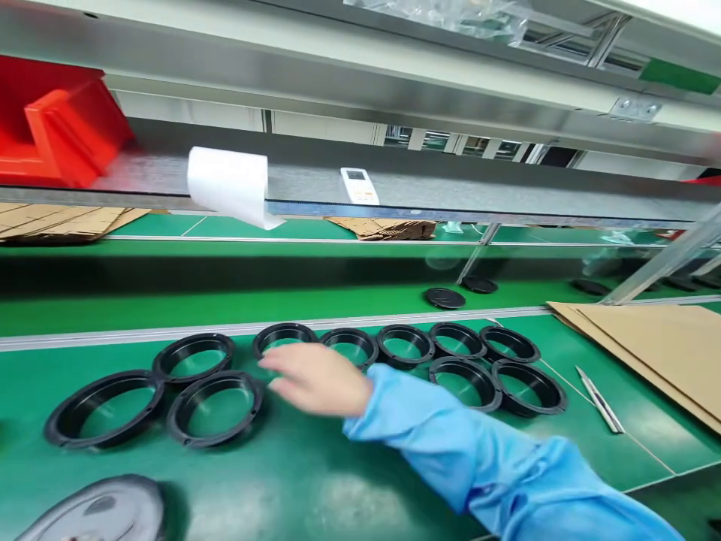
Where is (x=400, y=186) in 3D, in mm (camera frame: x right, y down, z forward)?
(83, -238, 509)

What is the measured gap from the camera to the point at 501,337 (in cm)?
59.6

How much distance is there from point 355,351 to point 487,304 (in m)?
0.493

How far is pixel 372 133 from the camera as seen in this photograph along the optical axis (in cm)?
208.3

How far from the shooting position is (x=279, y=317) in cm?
133.8

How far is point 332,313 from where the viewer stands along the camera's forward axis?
140.9cm

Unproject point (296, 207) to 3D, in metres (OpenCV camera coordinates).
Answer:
(-0.102, -0.133, 0.376)

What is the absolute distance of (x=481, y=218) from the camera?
478 mm

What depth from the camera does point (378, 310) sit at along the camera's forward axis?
4.762 feet

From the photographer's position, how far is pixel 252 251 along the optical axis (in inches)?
44.04

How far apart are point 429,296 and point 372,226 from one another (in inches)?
26.78

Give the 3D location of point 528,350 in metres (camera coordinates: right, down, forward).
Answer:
(0.377, 0.238, 0.560)

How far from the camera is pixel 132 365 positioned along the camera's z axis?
2.310 ft

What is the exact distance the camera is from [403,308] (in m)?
1.483

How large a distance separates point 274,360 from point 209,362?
248 millimetres
